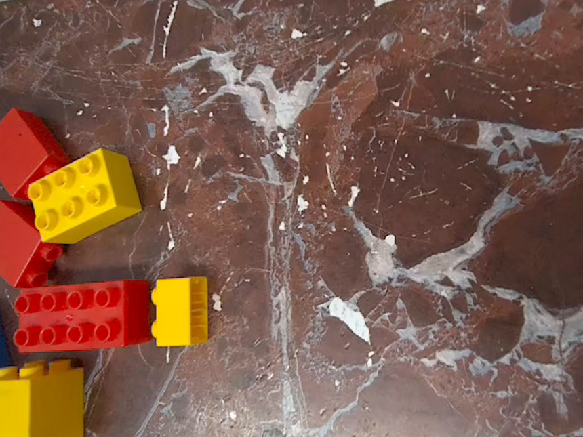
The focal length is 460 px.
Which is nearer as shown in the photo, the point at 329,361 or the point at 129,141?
the point at 329,361

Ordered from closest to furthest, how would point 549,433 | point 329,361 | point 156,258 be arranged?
point 549,433 < point 329,361 < point 156,258

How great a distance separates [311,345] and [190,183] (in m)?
0.11

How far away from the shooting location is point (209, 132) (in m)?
0.27

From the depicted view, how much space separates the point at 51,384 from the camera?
0.900 feet

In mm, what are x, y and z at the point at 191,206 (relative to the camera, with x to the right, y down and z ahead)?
(-50, -6, 274)

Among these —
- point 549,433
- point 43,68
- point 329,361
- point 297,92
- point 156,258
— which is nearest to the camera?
point 549,433

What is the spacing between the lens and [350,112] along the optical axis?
24.1 centimetres

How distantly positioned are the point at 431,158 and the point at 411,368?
9.8cm

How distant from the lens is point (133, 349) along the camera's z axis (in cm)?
28.0

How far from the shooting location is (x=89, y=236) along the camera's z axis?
11.80 inches

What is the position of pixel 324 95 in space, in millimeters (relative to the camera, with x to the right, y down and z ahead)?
(20, -61, 248)

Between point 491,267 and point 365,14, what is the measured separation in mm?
141

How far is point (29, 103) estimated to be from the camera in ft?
1.07

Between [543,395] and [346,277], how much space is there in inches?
4.24

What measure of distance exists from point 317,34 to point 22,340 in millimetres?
215

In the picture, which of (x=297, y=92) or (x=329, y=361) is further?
(x=297, y=92)

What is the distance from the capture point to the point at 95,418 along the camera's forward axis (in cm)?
28.6

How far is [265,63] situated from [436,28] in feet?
0.31

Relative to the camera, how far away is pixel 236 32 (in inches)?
10.76

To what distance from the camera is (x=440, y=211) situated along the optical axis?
0.22 m

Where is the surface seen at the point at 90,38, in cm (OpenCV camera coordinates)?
(-11.3, -10.1, 31.3)

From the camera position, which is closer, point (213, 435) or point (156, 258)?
point (213, 435)
